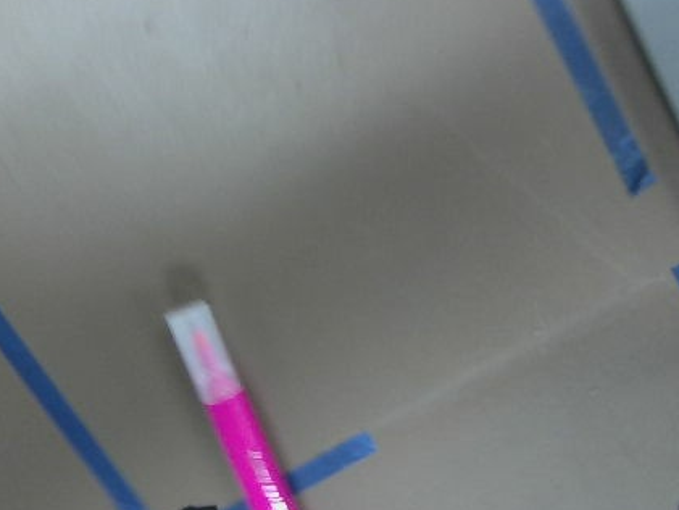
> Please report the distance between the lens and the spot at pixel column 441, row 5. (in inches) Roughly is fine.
10 inches
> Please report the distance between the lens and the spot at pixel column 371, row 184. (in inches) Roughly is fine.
11 inches
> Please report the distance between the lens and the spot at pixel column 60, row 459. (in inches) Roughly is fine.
12 inches
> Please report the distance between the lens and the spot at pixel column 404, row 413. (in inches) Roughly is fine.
12 inches
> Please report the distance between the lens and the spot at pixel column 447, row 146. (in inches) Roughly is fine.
11 inches
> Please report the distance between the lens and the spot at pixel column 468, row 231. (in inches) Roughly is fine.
11 inches
